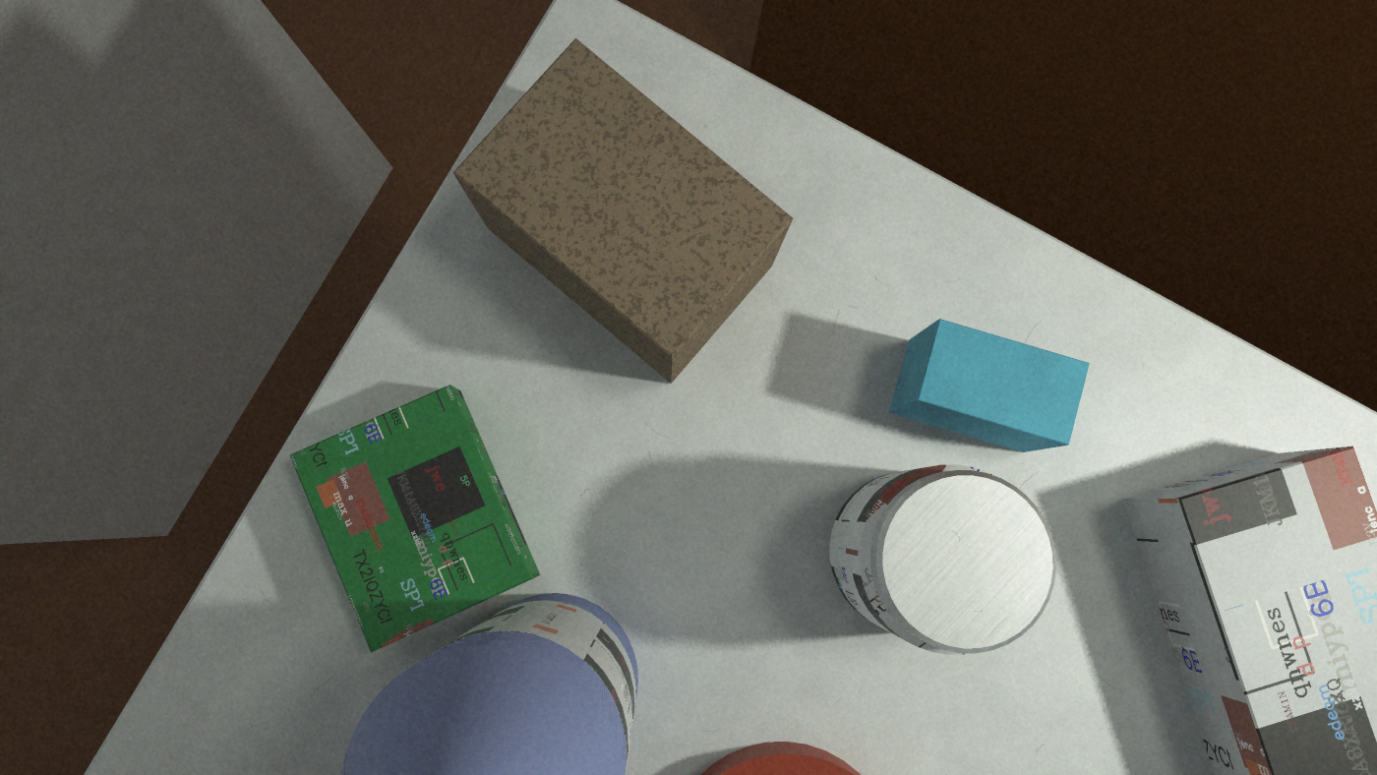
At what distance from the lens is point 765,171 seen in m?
0.50

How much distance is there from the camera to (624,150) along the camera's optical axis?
413mm

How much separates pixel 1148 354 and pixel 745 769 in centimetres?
26.4

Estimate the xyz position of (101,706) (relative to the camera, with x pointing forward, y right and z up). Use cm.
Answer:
(127.4, -70.6, -38.4)

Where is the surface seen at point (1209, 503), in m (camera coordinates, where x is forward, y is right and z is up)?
(0.433, 0.213, -0.047)

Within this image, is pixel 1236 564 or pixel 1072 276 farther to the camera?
pixel 1072 276

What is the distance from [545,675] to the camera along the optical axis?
11.19 inches

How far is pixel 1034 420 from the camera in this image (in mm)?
432

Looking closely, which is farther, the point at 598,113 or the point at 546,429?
the point at 546,429

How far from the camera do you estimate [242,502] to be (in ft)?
4.28

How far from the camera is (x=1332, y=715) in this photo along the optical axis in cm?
42.4

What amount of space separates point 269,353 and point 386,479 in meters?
0.94

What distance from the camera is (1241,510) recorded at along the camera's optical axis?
0.43 metres

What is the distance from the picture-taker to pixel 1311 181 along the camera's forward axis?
94.7 centimetres

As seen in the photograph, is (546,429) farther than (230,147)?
No

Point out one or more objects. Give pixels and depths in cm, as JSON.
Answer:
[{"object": "block", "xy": [989, 387], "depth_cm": 43.4}]

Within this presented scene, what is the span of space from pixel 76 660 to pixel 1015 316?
4.076 ft

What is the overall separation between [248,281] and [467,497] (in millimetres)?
817
